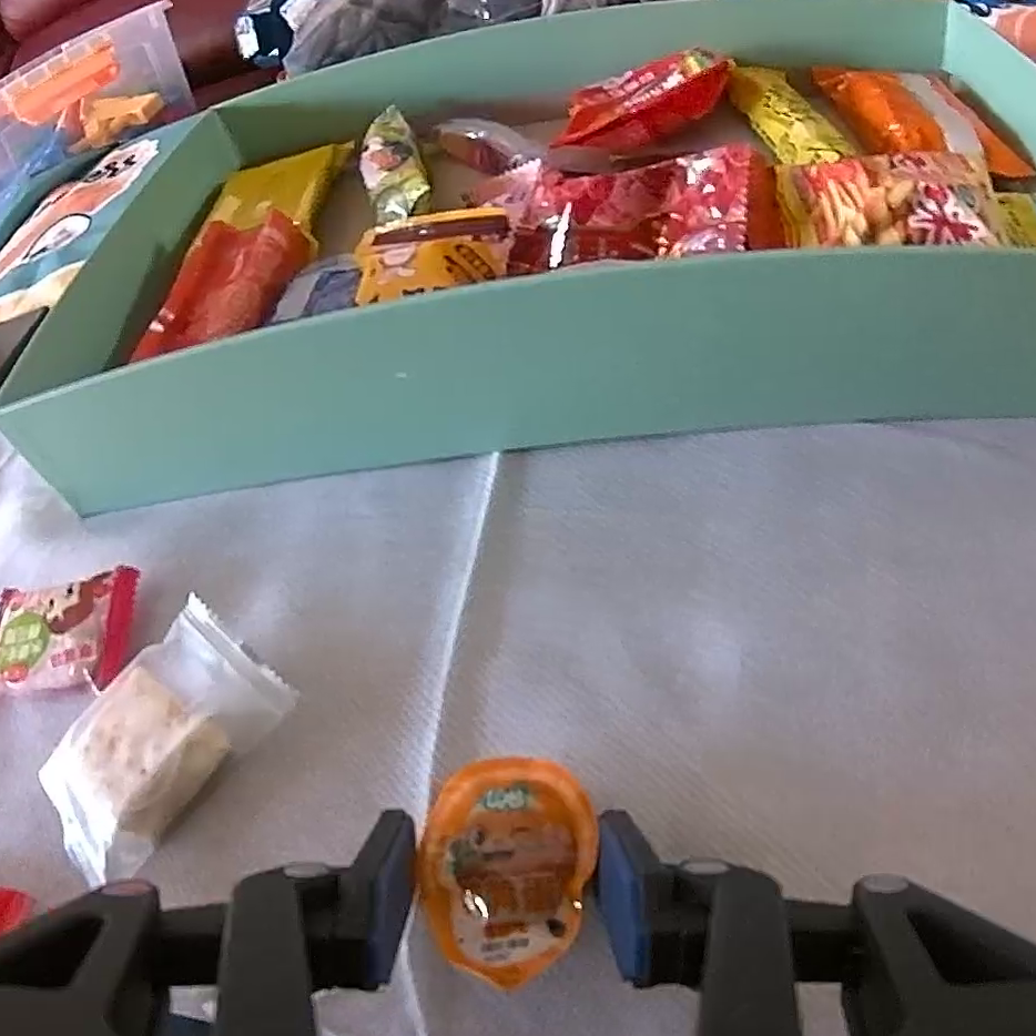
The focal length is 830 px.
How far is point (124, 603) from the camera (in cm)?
23.2
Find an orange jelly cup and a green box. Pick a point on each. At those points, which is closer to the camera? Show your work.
Orange jelly cup: pixel (507, 876), depth ≈ 13.6 cm
Green box: pixel (618, 377), depth ≈ 20.7 cm
Compare the depths: 13.6 < 20.7
Answer: orange jelly cup
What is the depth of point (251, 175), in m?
0.347
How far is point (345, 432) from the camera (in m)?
0.232
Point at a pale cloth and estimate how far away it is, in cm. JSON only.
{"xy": [806, 677], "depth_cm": 17.8}
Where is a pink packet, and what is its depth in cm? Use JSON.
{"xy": [58, 638], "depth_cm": 22.5}
